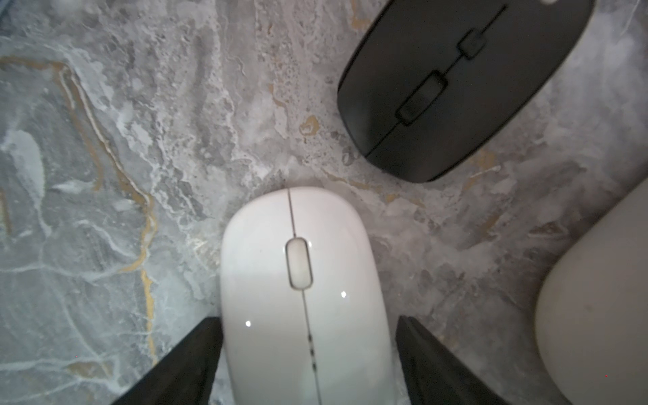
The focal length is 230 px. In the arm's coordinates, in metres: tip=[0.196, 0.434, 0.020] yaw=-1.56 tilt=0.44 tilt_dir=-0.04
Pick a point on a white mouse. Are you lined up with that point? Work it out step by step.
White mouse: pixel (307, 331)
Spot straight below the gripper: (312, 328)
Error right in the picture ≈ -0.003 m
Error up in the picture ≈ 0.011 m
Picture right, in the arm's axes = (cos(yaw), sin(yaw)) = (cos(-1.56), sin(-1.56)) = (0.011, -1.000)
Picture up, in the arm's axes = (-sin(yaw), cos(yaw)) = (1.000, 0.011)
Move = error right * picture right + error up * picture up = -0.003 * (0.011, -1.000) + 0.011 * (1.000, 0.011) = (0.011, 0.003) m
Goal = tip + move = (0.196, 0.434) + (0.011, 0.003) = (0.207, 0.437) m
Distance to move = sqrt(0.011^2 + 0.003^2) = 0.011 m
Lined up (within 0.02 m)? 0.011 < 0.02, so yes
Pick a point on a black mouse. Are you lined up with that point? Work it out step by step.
Black mouse: pixel (449, 65)
Spot straight below the gripper: (312, 328)
Error right in the picture ≈ 0.044 m
Error up in the picture ≈ 0.093 m
Picture right, in the arm's axes = (cos(yaw), sin(yaw)) = (cos(-1.56), sin(-1.56)) = (0.011, -1.000)
Picture up, in the arm's axes = (-sin(yaw), cos(yaw)) = (1.000, 0.011)
Move = error right * picture right + error up * picture up = 0.044 * (0.011, -1.000) + 0.093 * (1.000, 0.011) = (0.093, -0.043) m
Goal = tip + move = (0.196, 0.434) + (0.093, -0.043) = (0.289, 0.391) m
Distance to move = sqrt(0.093^2 + (-0.043)^2) = 0.102 m
Lined up (within 0.02 m)? 0.102 >= 0.02, so no
